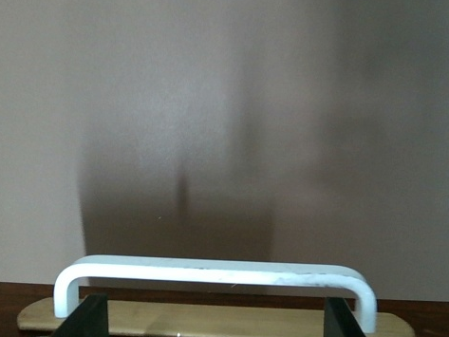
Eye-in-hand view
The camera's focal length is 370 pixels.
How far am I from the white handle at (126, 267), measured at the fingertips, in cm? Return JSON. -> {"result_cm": 5.2}
